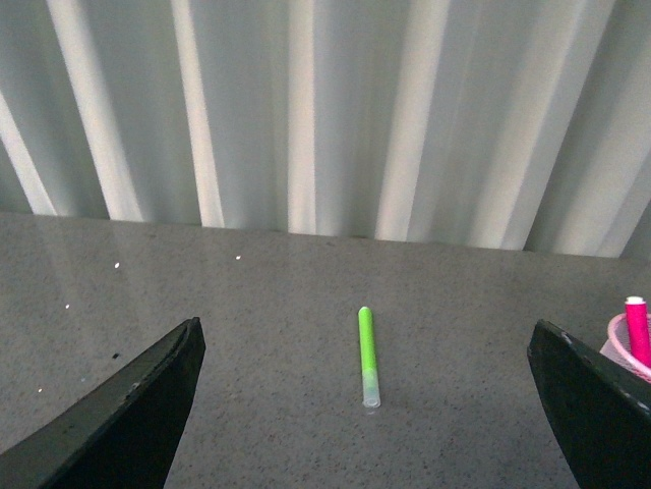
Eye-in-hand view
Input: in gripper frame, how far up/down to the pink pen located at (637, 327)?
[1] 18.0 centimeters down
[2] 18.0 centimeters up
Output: [1]
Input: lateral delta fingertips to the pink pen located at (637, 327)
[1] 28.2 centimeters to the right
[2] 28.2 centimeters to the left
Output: [1]
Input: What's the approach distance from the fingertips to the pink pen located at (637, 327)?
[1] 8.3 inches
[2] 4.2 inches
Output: [1]
